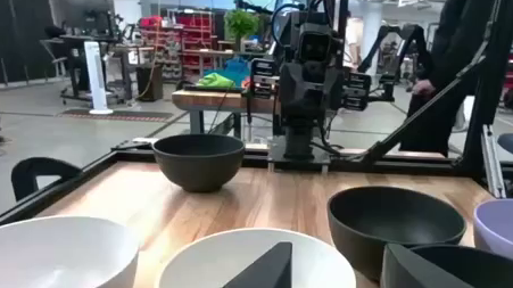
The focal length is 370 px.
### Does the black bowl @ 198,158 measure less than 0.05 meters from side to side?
No.

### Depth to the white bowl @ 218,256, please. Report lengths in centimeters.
33.4 centimeters.

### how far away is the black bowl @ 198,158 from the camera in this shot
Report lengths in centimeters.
56.1 centimeters.

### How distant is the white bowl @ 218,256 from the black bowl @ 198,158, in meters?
0.269 meters.

